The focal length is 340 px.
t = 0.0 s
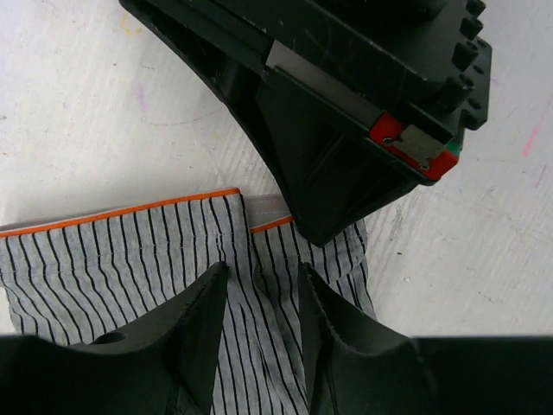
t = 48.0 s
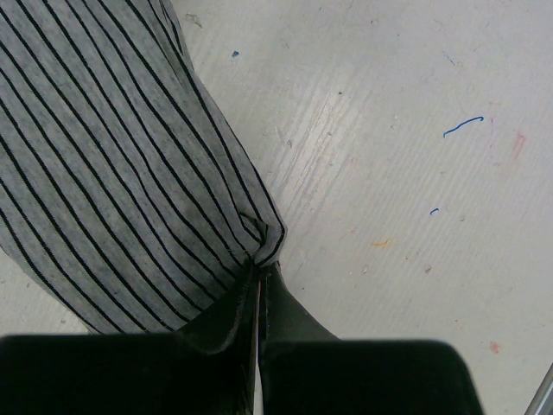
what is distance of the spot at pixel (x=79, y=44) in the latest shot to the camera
Looks like 121 mm.
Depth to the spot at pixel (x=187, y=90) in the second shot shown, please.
That's 133 mm.
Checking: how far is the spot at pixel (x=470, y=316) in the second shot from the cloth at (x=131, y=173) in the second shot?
Estimated: 188 mm.
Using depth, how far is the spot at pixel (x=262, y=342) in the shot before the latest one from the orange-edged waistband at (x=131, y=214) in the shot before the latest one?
That's roughly 87 mm.
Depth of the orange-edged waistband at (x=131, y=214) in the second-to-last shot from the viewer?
154 mm or so.
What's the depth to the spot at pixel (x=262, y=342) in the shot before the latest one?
About 164 mm.
